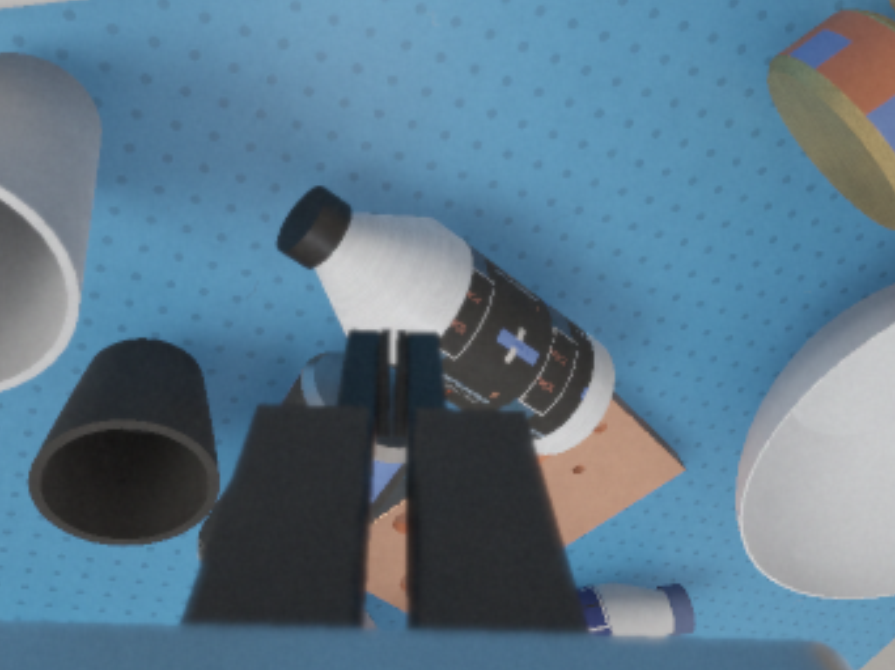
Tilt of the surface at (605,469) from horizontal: 0 degrees
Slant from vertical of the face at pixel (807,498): 49 degrees
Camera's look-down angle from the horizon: 50 degrees
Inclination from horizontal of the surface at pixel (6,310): 84 degrees
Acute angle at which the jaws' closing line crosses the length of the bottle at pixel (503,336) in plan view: 41 degrees
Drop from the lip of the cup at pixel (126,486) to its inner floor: 2.1 inches
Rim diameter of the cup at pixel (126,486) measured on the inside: 2.6 inches
